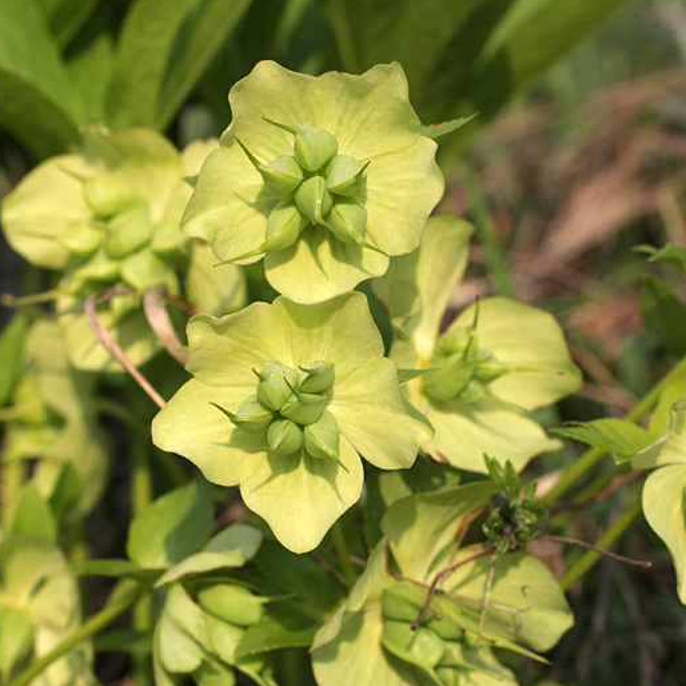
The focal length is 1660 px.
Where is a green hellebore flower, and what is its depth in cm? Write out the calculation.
Location: (254, 451)
Opposite edges: (187, 382), (417, 446)
Span in the image = √((417 − 187)² + (446 − 382)²) = 239 px
Real span ≈ 4.5 cm
Depth = focal length × real span ÷ span in the image = 1660 × 4.5 ÷ 239 = 31.3 cm
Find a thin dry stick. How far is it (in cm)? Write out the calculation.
Location: (118, 351)
Opposite edges: (86, 299), (162, 407)
Span in the image = √((162 − 86)² + (407 − 299)²) = 132 px
Real span ≈ 2.8 cm
Depth = focal length × real span ÷ span in the image = 1660 × 2.8 ÷ 132 = 35.2 cm
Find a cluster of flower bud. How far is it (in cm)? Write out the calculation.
Location: (311, 190)
Opposite edges: (298, 124), (342, 242)
Span in the image = √((342 − 298)² + (242 − 124)²) = 126 px
Real span ≈ 2.3 cm
Depth = focal length × real span ÷ span in the image = 1660 × 2.3 ÷ 126 = 30.3 cm
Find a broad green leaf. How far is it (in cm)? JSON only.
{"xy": [569, 16], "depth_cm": 45.1}
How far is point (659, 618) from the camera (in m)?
0.479
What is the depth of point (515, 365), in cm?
36.2
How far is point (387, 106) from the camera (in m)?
0.311
